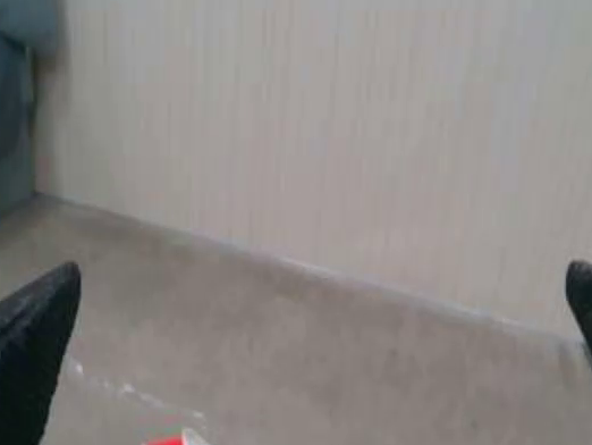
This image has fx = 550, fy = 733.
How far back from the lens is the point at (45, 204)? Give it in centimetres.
124.1cm

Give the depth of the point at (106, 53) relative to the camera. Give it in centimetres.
115.2cm

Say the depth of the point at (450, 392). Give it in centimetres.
90.4cm

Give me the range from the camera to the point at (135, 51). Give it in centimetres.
113.4cm

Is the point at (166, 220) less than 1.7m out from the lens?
Yes

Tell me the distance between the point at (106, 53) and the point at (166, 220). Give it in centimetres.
29.0cm

